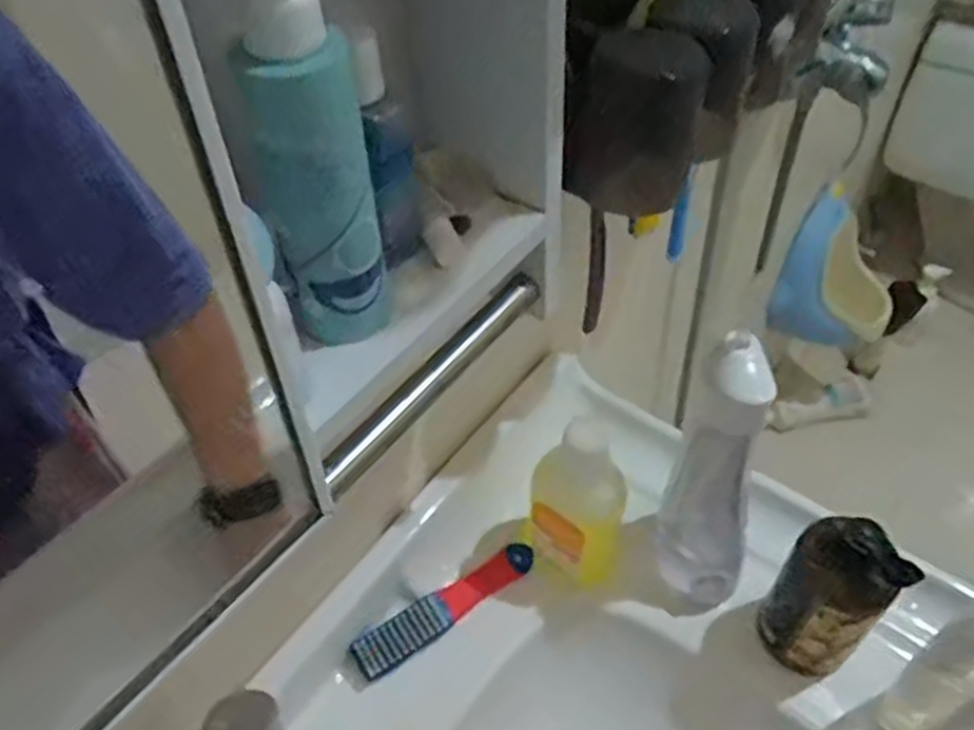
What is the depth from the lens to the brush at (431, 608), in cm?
63.1
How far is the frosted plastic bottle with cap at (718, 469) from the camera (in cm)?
58.2
